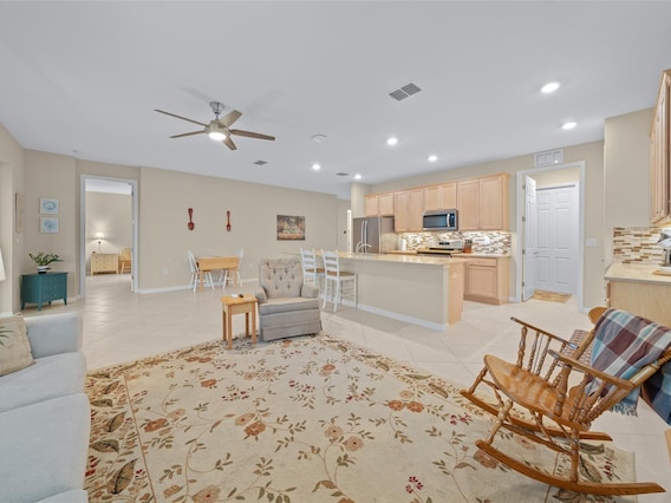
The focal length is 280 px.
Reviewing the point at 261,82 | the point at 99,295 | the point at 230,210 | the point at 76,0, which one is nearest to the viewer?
the point at 76,0

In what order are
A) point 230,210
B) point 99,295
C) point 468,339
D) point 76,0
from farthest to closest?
point 230,210 → point 99,295 → point 468,339 → point 76,0

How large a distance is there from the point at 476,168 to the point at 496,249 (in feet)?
5.64

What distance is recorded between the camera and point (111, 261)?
9.16 m

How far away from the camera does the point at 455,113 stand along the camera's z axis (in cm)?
354

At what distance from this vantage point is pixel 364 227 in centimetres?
711

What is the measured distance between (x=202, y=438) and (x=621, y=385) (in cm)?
212

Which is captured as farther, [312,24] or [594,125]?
[594,125]

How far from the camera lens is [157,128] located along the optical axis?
3.84 meters

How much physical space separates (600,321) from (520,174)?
4465mm

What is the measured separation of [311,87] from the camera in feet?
9.50

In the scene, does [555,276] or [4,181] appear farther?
[555,276]

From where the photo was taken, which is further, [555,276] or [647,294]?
[555,276]

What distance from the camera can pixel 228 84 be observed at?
2801mm

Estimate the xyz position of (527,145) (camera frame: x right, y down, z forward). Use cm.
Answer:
(316, -175, 474)

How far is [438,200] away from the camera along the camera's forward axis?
6193 millimetres

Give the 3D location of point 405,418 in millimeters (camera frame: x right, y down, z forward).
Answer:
(468, 1128, 1897)

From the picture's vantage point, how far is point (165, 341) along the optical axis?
3175 mm

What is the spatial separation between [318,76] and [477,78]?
155cm

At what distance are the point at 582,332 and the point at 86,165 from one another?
804cm

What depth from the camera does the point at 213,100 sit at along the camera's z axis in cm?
312

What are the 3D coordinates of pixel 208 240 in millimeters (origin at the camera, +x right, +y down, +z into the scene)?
(-3249, -279, 6988)

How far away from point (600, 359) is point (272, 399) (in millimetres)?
2027
